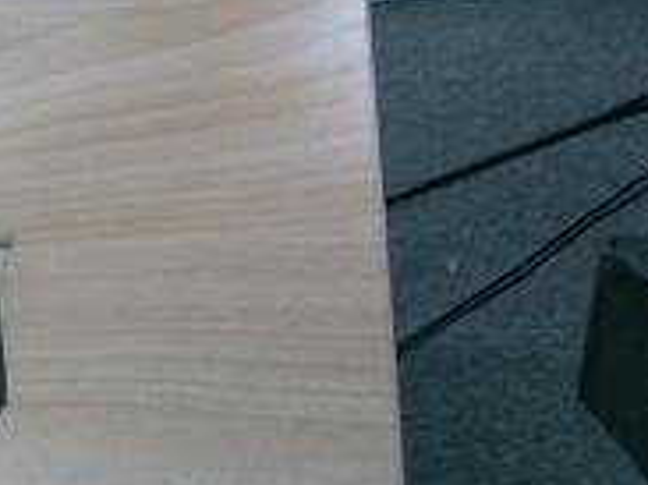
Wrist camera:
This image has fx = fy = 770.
Please report the distance between the lens and pixel 61,203. Report lengths in millimeters. Digits only. 171
If I drew a straight line from pixel 263,270 to pixel 61,203, how long would it be, in millimeters? Digits only. 53
Pixel 263,270 or pixel 561,111, which one's closer? pixel 263,270
what is distance between pixel 561,111 and pixel 419,83
Report lengths in millimeters. Digits only. 213
